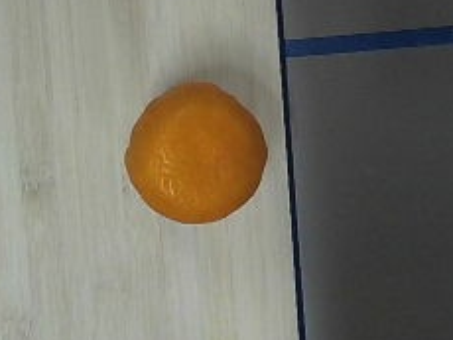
Set the gripper width for the orange: how wide is it?
(1) 7.1 cm
(2) 23.3 cm
(3) 12.9 cm
-> 1
Camera distance of the orange?
(1) 137.5 cm
(2) 44.5 cm
(3) 78.2 cm
-> 2
